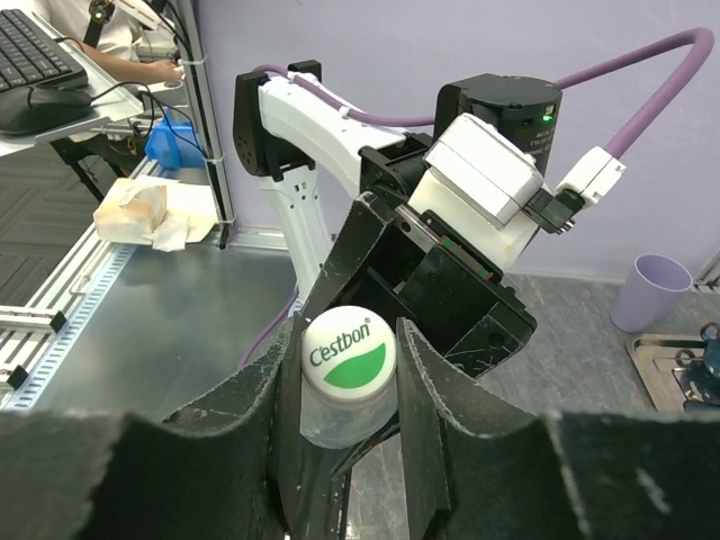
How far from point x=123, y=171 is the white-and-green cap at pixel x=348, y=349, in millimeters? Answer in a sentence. The white-and-green cap at pixel x=348, y=349 and point x=123, y=171 sit about 1691 mm from each other.
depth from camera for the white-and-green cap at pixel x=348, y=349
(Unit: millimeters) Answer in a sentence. The camera sees the white-and-green cap at pixel x=348, y=349 at a depth of 132 mm.
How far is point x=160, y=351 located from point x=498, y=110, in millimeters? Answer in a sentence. The estimated distance from point x=498, y=110 to point x=160, y=351 is 662 mm.
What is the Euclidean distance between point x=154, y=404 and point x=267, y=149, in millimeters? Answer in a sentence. A string stretched from point x=154, y=404 to point x=267, y=149 would measure 419 mm.
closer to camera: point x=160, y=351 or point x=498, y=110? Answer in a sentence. Between point x=160, y=351 and point x=498, y=110, the one that comes first in depth is point x=498, y=110.
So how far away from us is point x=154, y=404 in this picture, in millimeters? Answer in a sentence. Seen from the camera, point x=154, y=404 lies at a depth of 648 mm.
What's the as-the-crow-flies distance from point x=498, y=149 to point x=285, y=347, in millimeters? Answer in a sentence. The distance from point x=498, y=149 to point x=285, y=347 is 109 mm.
